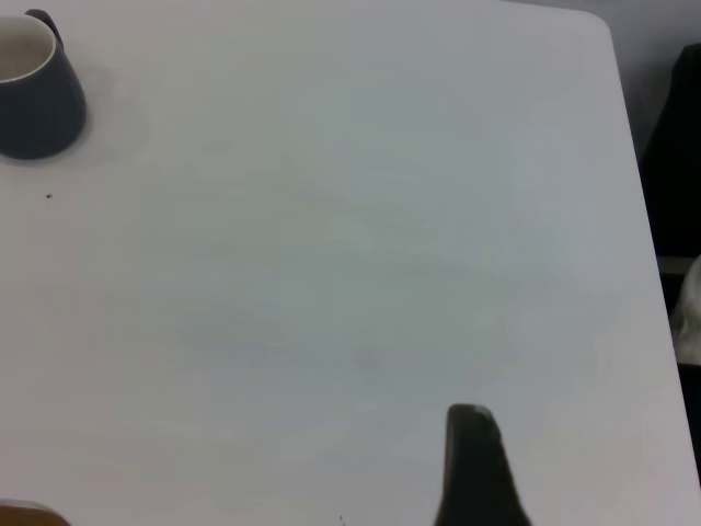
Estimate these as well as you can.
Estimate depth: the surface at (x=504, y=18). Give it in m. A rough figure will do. 0.71 m.
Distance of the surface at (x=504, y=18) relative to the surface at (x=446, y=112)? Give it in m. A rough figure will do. 0.15 m.
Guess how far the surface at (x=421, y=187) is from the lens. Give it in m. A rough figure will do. 0.59 m.
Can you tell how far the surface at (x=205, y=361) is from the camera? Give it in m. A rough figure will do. 0.49 m.
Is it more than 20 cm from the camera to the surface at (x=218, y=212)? Yes.
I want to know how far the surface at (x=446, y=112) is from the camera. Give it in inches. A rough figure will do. 25 in.
